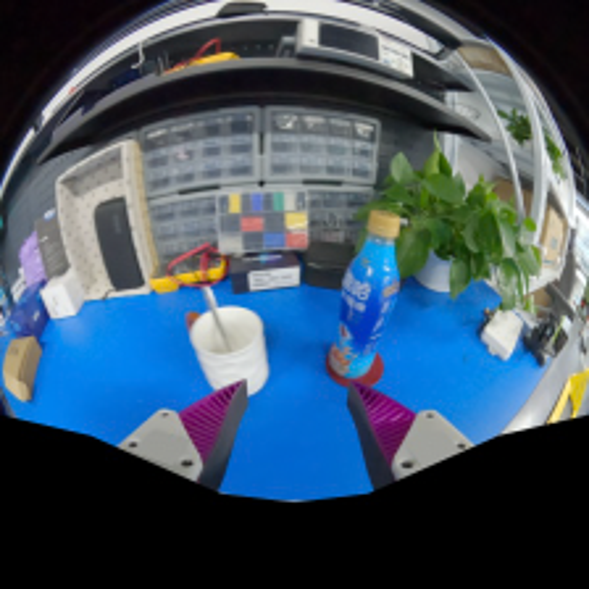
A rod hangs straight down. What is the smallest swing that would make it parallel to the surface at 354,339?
5 deg
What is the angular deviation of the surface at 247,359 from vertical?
1 deg
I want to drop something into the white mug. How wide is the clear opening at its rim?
7.5 cm
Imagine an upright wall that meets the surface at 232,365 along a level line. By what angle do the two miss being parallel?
1 deg
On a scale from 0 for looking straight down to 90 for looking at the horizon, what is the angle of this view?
53 deg
